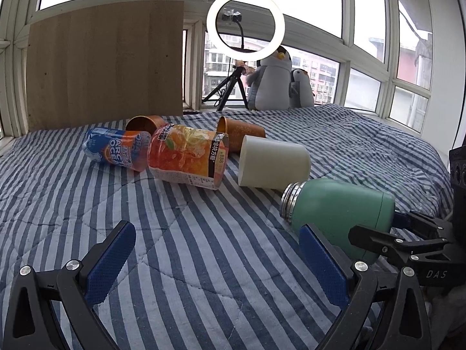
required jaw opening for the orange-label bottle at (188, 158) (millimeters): 73
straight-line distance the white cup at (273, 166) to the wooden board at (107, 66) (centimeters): 55.1
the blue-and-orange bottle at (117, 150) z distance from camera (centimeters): 28.1
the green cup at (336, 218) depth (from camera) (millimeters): 143
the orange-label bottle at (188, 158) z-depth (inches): 9.5
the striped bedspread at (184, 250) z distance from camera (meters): 0.182
